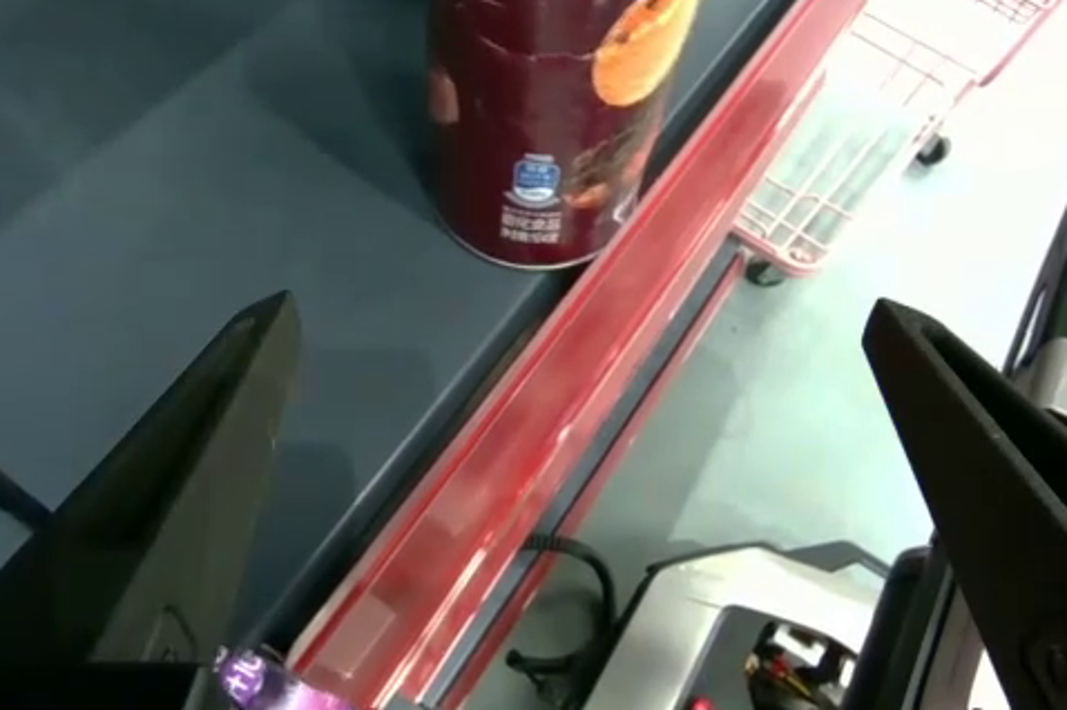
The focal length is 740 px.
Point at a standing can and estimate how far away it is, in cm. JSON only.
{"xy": [543, 94], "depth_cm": 16.5}
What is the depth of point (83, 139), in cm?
23.5
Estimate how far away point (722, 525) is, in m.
1.151
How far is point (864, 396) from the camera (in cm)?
128.6
